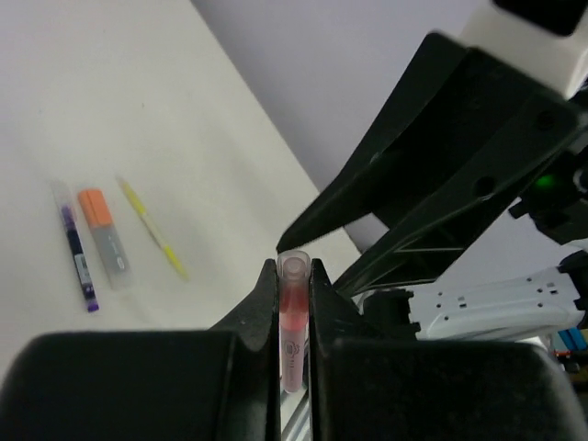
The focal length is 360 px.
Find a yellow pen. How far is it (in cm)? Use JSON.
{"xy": [125, 187], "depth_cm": 43.5}
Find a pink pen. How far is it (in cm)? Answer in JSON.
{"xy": [292, 262], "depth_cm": 13.8}
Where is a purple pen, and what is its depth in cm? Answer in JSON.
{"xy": [62, 195], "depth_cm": 37.8}
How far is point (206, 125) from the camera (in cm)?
59.8
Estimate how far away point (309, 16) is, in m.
0.714
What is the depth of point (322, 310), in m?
0.093
